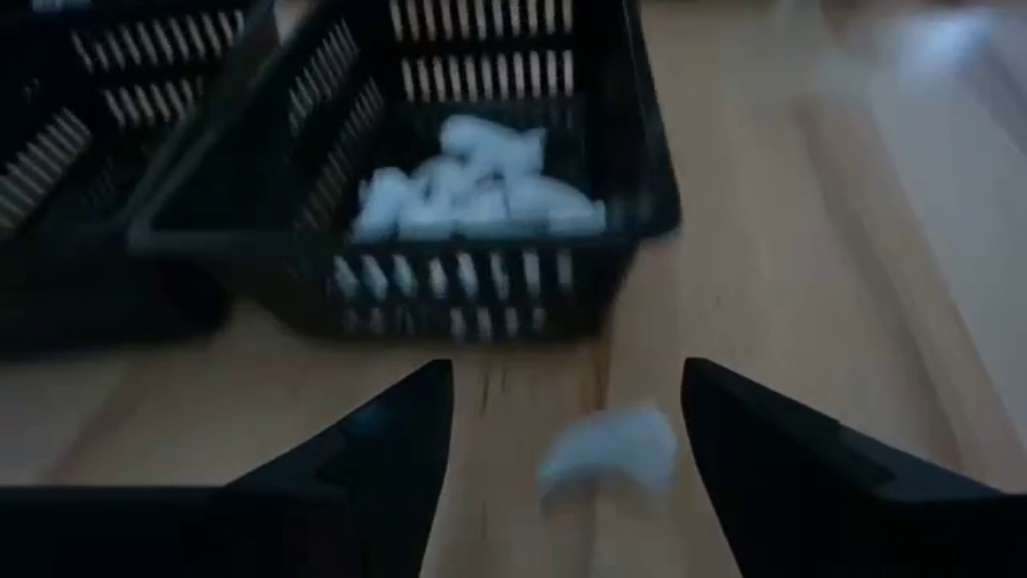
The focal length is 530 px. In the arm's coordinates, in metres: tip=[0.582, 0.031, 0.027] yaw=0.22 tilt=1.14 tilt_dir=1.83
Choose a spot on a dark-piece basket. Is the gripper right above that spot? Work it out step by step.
Dark-piece basket: pixel (387, 65)
Where the gripper would land: (564, 446)
Offset right in the picture ≈ -0.066 m
Offset up in the picture ≈ 0.163 m
Picture right, in the arm's axes = (cos(yaw), sin(yaw)) = (cos(0.22), sin(0.22)) = (0.976, 0.218)
Picture up, in the arm's axes = (-sin(yaw), cos(yaw)) = (-0.218, 0.976)
Move = offset right · picture right + offset up · picture up = -0.066 · (0.976, 0.218) + 0.163 · (-0.218, 0.976) = (-0.100, 0.145) m
New position = tip + move = (0.582, 0.031) + (-0.100, 0.145) = (0.482, 0.176) m
Distance to move = √((-0.100)² + 0.145²) = 0.176 m
Lined up (within 0.02 m)? 0.176 ≥ 0.02, so no
